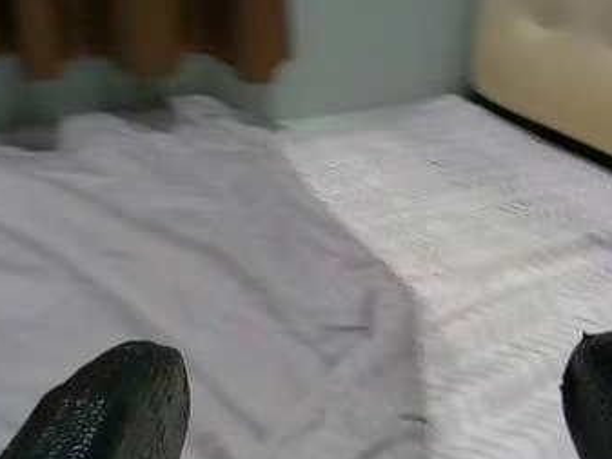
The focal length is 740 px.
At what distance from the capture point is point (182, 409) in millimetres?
104

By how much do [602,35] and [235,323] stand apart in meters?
0.652

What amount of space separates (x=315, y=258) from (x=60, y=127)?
419 millimetres

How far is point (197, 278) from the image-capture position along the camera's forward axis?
0.682m

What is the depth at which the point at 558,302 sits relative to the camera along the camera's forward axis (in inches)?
27.68

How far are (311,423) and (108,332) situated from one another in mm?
214

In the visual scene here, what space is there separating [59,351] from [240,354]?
144 mm

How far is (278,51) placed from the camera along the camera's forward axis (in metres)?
0.967

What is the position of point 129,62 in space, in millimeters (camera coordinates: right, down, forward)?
(-212, -200, 914)

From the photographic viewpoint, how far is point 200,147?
3.076ft

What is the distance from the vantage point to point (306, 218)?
2.641 feet

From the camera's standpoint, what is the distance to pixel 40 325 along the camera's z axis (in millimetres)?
607

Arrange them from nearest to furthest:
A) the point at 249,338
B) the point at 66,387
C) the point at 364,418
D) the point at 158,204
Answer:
the point at 66,387 < the point at 364,418 < the point at 249,338 < the point at 158,204

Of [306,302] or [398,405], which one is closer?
[398,405]

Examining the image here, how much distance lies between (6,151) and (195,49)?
0.267 meters

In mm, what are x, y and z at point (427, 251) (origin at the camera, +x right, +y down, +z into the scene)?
(132, 24, 792)

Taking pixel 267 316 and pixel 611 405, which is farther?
pixel 267 316

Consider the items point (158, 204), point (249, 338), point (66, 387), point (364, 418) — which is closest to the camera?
point (66, 387)

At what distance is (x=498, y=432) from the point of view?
0.541m

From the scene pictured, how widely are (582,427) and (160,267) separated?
625 mm

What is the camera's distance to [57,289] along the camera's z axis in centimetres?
65.4

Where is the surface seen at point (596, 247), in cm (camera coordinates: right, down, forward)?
(32.0, 2.0, 79.7)

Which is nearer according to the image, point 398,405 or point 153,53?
point 398,405
